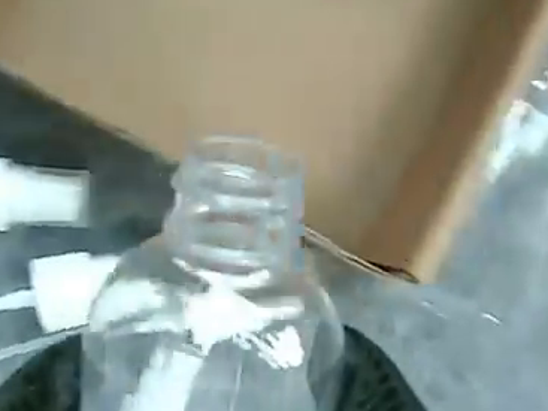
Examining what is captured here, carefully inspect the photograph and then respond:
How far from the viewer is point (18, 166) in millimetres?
198

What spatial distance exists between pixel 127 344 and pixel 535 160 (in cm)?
17.5

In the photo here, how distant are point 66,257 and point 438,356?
12.6 cm

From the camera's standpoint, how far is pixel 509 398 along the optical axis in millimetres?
232

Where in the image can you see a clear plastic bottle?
(214, 299)

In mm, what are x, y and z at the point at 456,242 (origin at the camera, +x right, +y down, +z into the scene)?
(61, 13, 232)

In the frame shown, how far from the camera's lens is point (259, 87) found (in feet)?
0.73

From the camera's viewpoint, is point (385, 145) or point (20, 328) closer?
point (20, 328)

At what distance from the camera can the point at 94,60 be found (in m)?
0.21

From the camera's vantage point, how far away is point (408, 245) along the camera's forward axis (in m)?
0.19

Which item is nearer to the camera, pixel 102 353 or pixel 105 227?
pixel 102 353

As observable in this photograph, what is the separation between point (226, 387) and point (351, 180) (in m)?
0.12

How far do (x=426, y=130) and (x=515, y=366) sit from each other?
0.279ft

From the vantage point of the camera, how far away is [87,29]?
0.705 feet

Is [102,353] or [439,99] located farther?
[439,99]

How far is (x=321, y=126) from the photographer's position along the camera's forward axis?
22.6cm

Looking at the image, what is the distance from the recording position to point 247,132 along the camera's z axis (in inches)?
8.72

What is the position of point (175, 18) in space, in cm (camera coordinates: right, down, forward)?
(-3.2, -6.1, 22.0)
